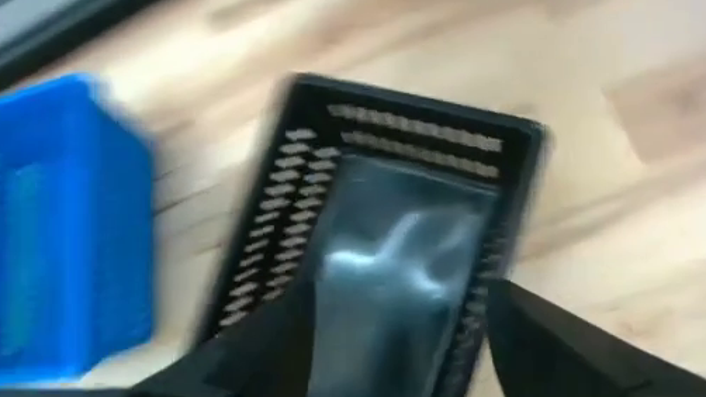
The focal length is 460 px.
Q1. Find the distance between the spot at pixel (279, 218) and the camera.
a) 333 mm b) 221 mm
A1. b)

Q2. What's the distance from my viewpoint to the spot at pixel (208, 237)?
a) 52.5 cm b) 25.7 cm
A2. b)

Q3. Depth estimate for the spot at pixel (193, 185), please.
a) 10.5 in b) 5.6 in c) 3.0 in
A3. a)

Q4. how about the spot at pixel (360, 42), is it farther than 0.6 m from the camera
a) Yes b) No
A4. b)

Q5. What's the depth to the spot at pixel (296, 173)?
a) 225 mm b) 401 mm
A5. a)

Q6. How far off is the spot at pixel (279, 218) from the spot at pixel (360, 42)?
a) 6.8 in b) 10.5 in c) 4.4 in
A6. c)

